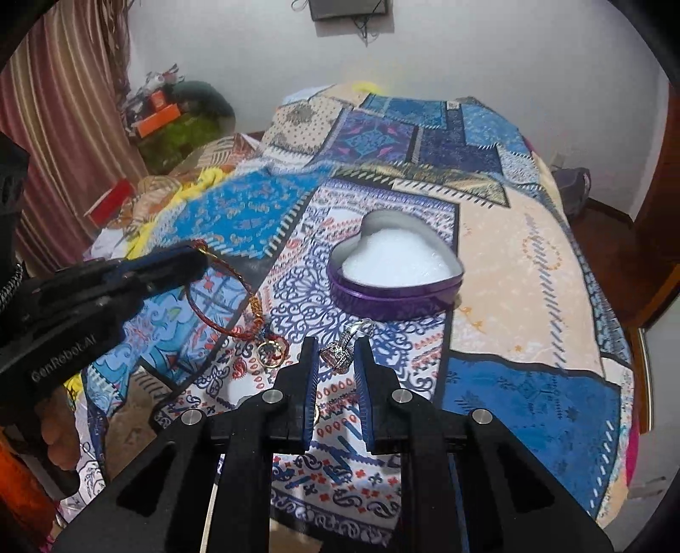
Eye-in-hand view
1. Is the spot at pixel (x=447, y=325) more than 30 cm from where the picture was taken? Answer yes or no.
no
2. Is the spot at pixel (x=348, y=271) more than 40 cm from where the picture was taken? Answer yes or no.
no
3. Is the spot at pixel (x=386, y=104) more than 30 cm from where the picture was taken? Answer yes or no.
yes
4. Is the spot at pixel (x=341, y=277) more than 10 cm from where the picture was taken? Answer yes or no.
yes
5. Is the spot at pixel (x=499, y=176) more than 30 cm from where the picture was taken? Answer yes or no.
yes
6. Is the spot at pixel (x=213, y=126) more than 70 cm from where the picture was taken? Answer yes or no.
yes
